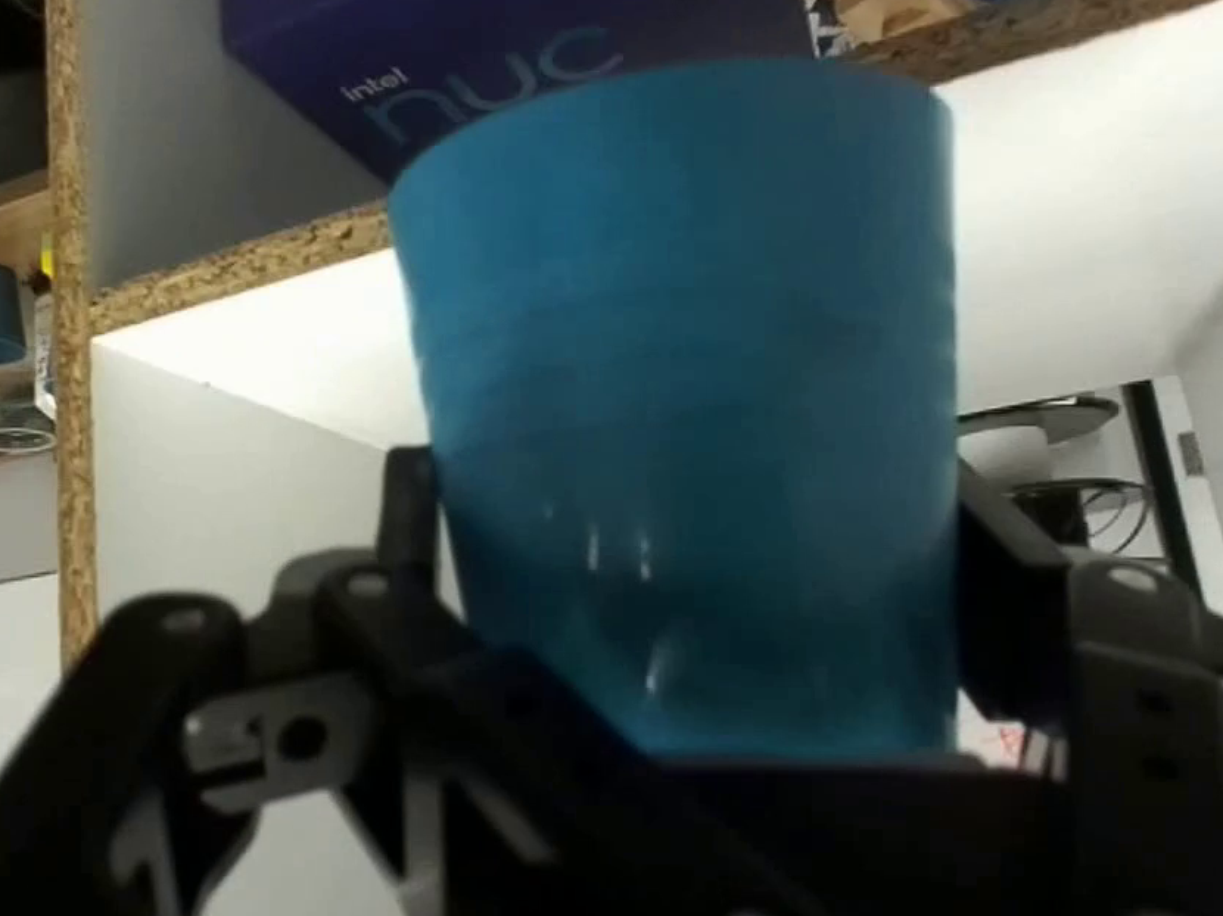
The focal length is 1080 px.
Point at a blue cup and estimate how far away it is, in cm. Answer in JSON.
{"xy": [677, 259], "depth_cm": 12.5}
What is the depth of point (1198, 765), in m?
0.084
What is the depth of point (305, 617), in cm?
12.0
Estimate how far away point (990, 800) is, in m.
0.092
